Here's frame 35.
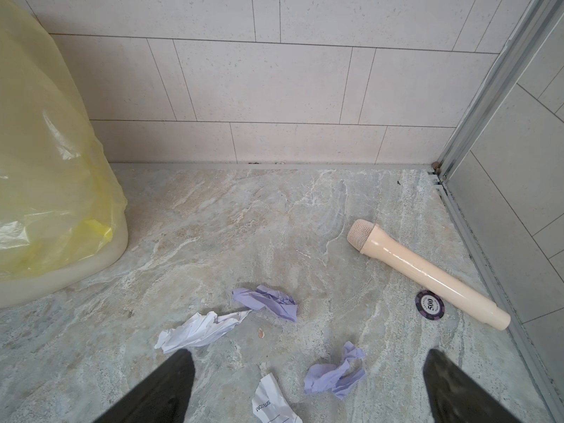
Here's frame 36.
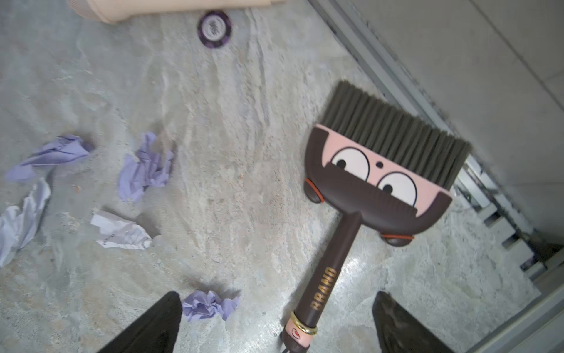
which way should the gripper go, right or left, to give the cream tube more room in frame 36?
Right

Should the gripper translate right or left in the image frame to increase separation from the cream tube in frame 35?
Left

